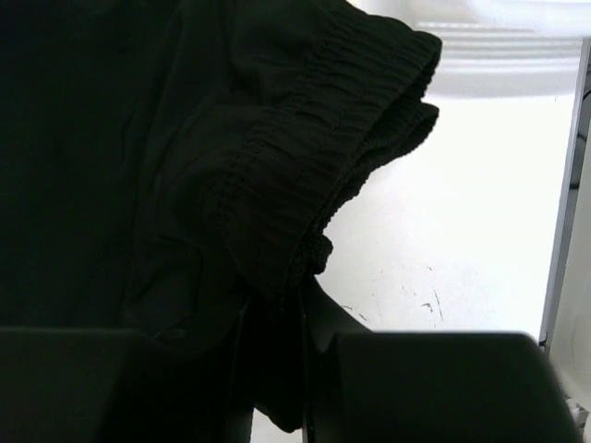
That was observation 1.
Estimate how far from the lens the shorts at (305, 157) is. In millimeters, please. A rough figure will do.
107 mm.

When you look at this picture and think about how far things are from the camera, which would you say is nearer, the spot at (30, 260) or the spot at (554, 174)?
The spot at (30, 260).

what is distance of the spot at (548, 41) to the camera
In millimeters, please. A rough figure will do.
312 mm.

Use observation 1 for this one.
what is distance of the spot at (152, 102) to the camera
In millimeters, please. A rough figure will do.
221 mm.

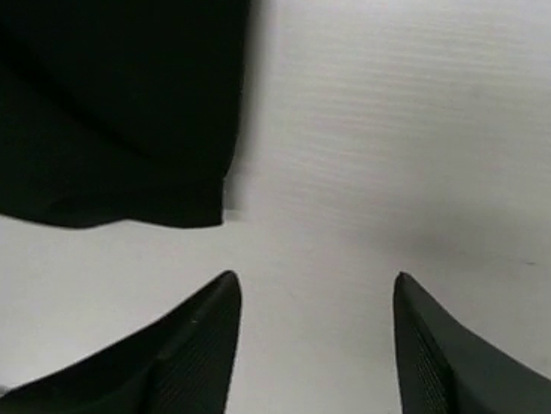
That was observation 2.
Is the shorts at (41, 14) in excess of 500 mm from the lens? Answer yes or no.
No.

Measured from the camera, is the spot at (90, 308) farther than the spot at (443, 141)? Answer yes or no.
Yes.

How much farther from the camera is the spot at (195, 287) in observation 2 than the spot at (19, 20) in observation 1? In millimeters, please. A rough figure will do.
103 mm.

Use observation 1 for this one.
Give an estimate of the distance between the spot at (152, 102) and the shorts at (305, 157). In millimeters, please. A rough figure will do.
156 mm.

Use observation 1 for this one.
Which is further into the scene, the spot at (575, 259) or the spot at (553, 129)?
The spot at (575, 259).

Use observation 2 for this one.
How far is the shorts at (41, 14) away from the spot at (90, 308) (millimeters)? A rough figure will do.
158 mm.

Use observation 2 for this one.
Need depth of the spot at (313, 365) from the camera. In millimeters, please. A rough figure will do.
304 mm.

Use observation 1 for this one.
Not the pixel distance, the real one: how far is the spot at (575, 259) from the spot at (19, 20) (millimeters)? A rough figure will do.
527 mm.

